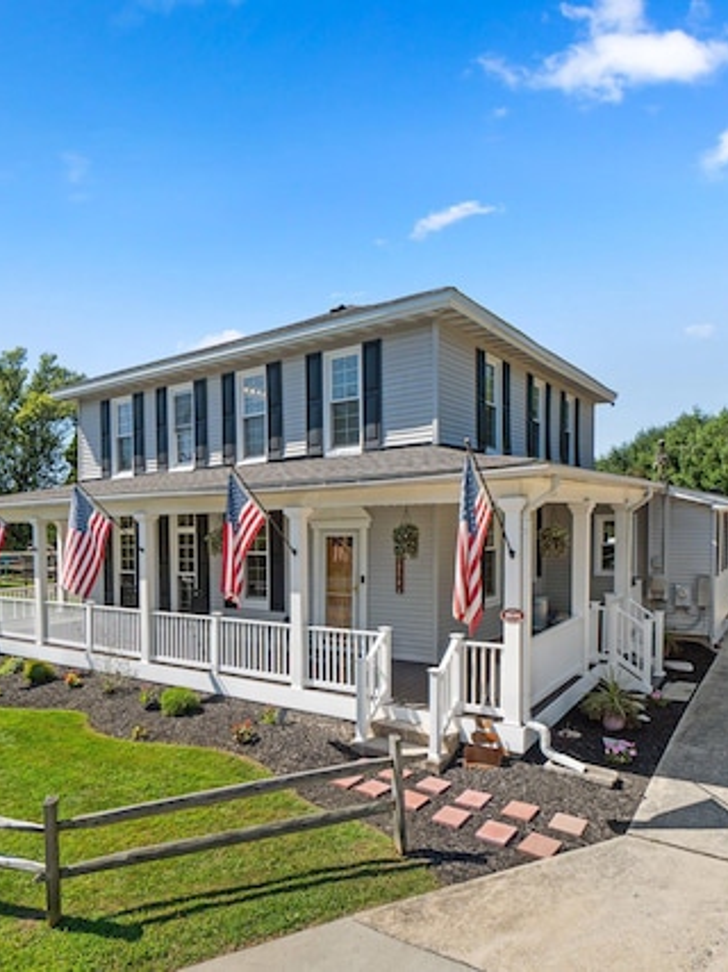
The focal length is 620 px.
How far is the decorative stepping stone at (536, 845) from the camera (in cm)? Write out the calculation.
Edges: (521, 840), (558, 852)
Actual size ≈ 34.1 cm
Size in the image = sqrt((558 - 521)^2 + (852 - 840)^2) = 39 px
Depth = focal length * actual size / size in the image = 620 * 34.1 / 39 = 542.1 cm
